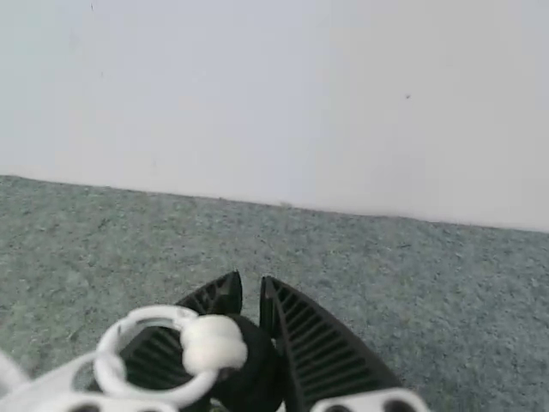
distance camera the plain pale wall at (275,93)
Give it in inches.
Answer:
12.4 in
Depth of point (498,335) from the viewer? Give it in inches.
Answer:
10.6 in
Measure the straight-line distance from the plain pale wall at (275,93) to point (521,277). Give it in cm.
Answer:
24.3 cm
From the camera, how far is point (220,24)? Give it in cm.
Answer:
28.5 cm
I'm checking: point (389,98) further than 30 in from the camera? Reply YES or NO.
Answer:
NO
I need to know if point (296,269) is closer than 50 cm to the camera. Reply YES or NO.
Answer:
YES
